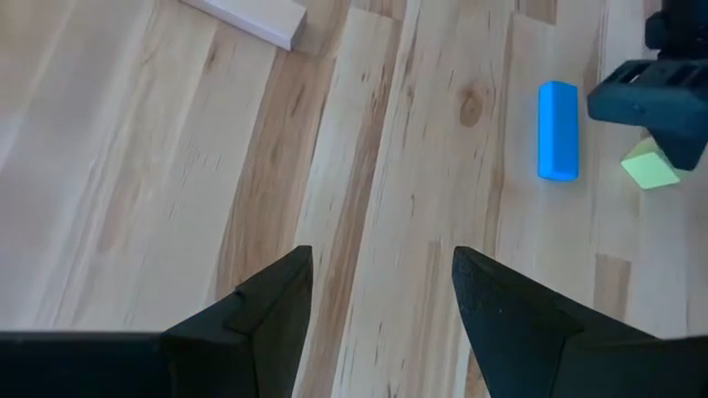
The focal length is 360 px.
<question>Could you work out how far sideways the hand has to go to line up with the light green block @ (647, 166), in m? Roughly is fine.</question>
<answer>right by 0.22 m</answer>
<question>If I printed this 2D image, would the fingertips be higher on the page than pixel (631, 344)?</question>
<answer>yes</answer>
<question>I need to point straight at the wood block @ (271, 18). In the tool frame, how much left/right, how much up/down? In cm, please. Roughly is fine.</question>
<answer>left by 7 cm, then up by 9 cm</answer>
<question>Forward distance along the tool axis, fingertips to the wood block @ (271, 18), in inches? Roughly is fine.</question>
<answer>7 in</answer>
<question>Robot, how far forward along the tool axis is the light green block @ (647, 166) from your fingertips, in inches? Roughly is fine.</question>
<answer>7 in</answer>
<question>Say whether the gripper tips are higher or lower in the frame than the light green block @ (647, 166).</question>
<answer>lower</answer>
